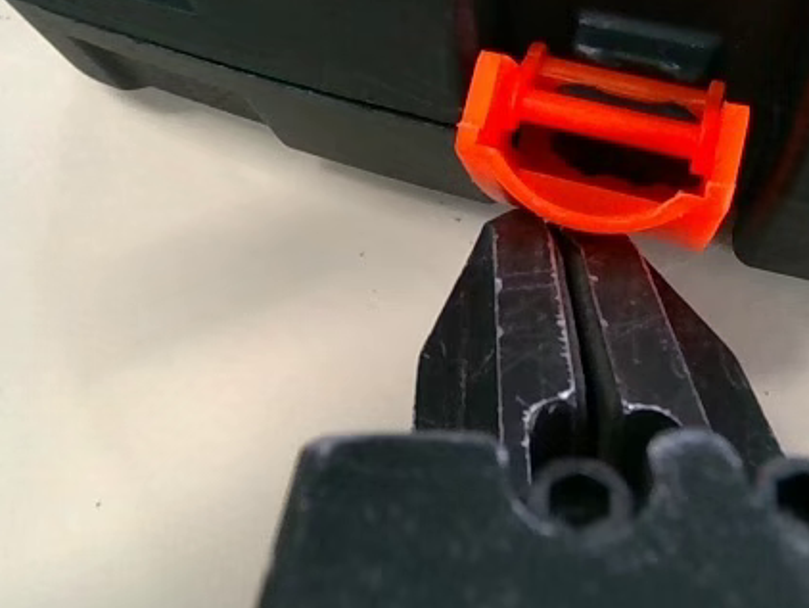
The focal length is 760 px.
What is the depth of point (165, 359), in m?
0.114
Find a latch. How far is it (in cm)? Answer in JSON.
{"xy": [602, 140], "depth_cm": 8.1}
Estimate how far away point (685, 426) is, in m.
0.060
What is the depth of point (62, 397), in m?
0.113
